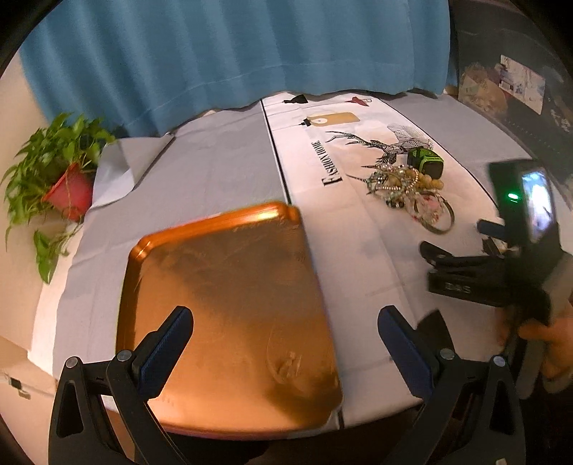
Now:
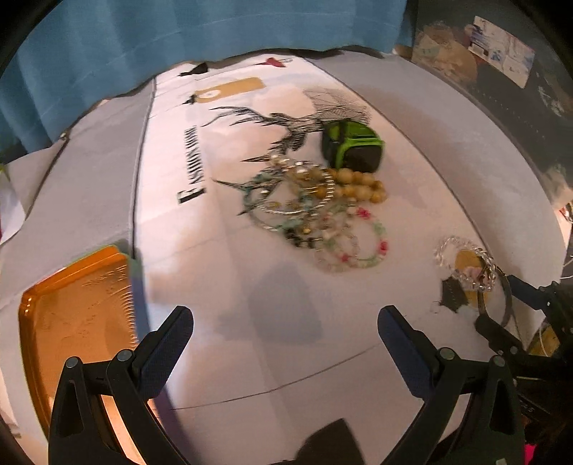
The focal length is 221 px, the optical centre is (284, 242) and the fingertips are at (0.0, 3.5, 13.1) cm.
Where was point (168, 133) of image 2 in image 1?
[296, 143]
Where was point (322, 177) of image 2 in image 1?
[414, 175]
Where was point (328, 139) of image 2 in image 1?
[411, 157]
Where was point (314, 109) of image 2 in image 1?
[397, 140]
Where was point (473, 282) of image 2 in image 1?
[502, 243]
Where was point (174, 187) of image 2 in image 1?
[316, 176]
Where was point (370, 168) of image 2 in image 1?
[436, 176]
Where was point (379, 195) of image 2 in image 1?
[443, 191]
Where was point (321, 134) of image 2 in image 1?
[406, 155]
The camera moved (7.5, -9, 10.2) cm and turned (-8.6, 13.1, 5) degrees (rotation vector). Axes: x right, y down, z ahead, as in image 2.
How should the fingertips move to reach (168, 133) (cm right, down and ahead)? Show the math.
Match in image 1: (296, 143)
Lens distortion: too large to triangulate
Estimated depth ≈ 23.4 cm
Right of the camera ≈ -15.3 cm
Down from the camera ≈ -14.3 cm
From the fingertips = (right, down, depth) - fingertips = (-15.3, -14.3, 23.4) - (0.0, 3.5, 13.1) = (-15.3, -17.8, 10.3) cm
Would closing now pinch that exact spot? no
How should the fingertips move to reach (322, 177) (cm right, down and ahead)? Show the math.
Match in image 1: (414, 175)
Lens distortion: too large to triangulate
Estimated depth ≈ 16.3 cm
Right of the camera ≈ 2.9 cm
Down from the camera ≈ -5.0 cm
From the fingertips = (right, down, depth) - fingertips = (2.9, -5.0, 16.3) - (0.0, 3.5, 13.1) = (2.9, -8.5, 3.2) cm
Would closing now pinch that exact spot? no
